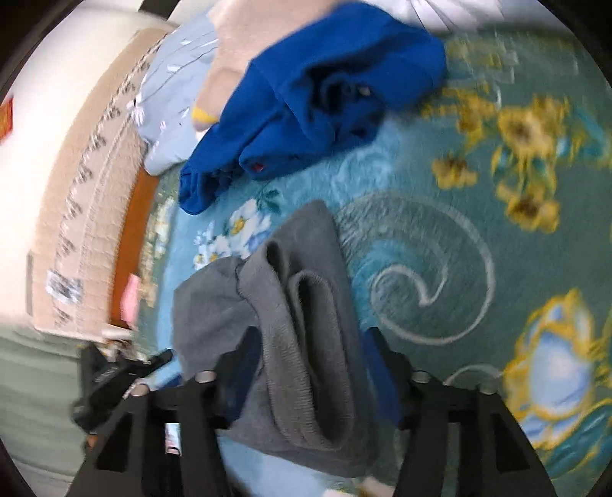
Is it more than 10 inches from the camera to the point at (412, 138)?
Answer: no
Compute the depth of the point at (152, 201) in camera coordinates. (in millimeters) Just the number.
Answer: 860
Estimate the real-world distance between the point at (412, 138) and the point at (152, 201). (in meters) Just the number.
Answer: 1.09
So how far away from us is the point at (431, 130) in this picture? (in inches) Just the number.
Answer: 5
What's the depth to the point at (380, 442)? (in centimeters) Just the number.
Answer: 12
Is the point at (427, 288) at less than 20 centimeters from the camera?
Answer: yes
